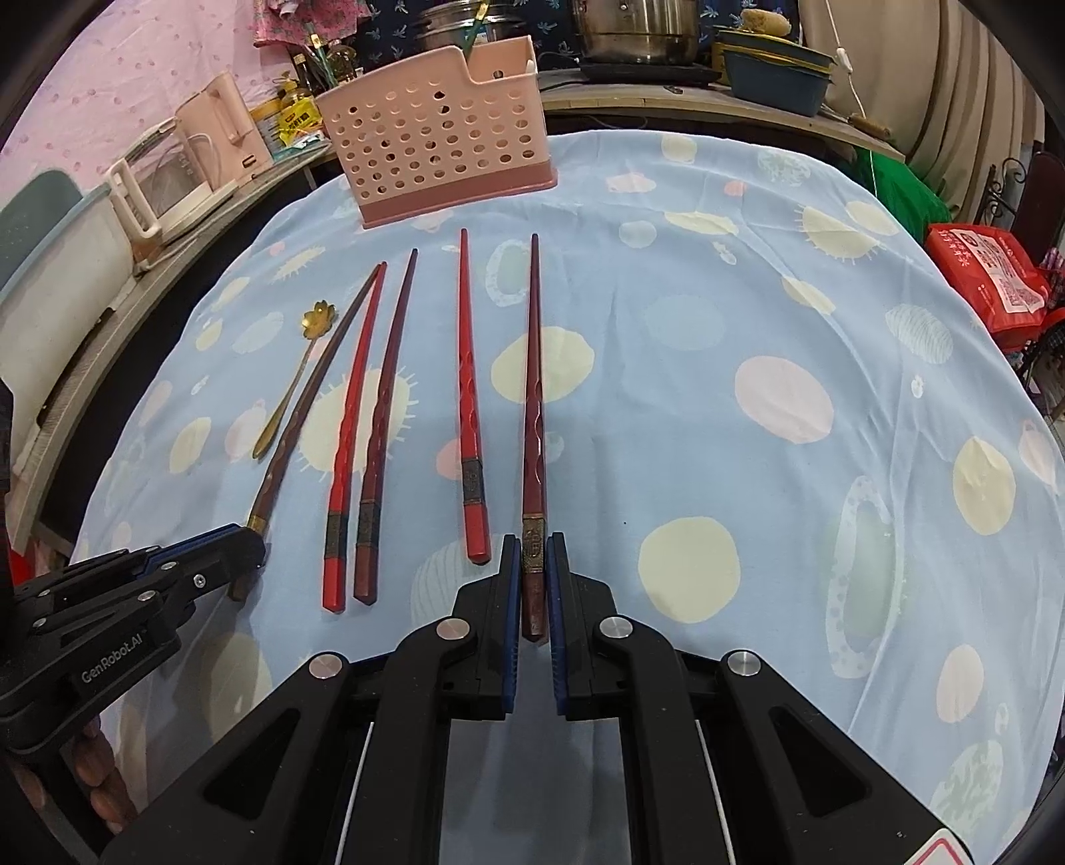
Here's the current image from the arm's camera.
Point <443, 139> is 2.4 in above the table.
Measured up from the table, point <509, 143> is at 1.7 in.
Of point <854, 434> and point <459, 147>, point <459, 147> is higher.
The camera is 5.2 in above the table.
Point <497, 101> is 3.3 in above the table.
